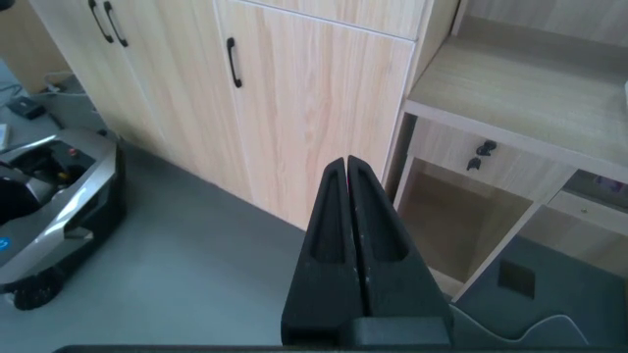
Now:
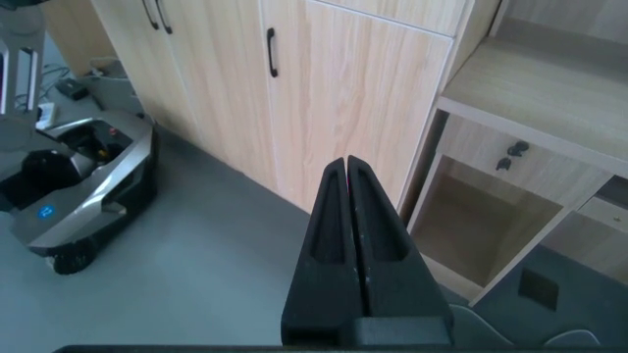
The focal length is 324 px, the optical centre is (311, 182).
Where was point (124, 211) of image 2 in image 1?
[90, 235]
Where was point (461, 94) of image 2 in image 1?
[427, 96]
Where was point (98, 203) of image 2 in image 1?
[61, 230]
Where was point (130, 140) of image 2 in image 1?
[93, 160]
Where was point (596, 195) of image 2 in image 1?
[563, 189]
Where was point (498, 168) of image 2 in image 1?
[469, 167]
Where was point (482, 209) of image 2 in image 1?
[457, 204]
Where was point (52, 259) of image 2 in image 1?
[12, 295]
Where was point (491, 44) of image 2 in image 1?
[453, 43]
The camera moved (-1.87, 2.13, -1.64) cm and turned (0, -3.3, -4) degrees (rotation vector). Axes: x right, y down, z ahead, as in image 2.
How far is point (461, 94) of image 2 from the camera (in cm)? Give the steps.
Same point in image 1: (427, 96)
Lens distortion: small
Without the rotation = (427, 96) rotated by (0, 3.3, 4) degrees = (454, 103)
Parallax in y = 103 − 94 = 9 px, too small to triangulate
Depth by eye ≈ 56.7 cm
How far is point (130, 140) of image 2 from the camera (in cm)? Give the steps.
Same point in image 1: (93, 160)
Lens distortion: small
Without the rotation = (93, 160) rotated by (0, 3.3, 4) degrees = (121, 147)
Parallax in x = 121 − 130 = -9 px, too small to triangulate
Depth by eye ≈ 94.4 cm
